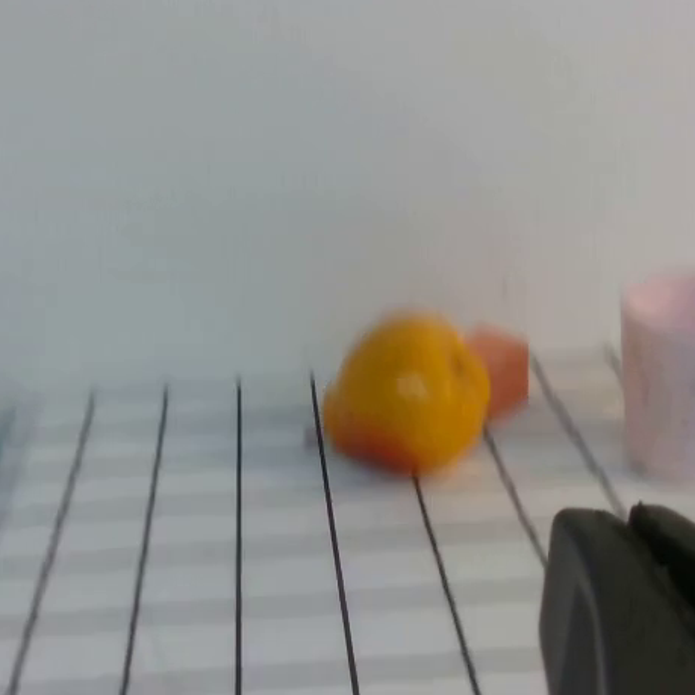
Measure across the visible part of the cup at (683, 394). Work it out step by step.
True span ≈ 11.4 cm
Edges: (683, 274), (683, 480)
Span in the image = 480 - 274 = 206 px
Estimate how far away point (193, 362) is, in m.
0.62
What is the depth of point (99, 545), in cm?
48.3
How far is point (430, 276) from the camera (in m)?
0.60
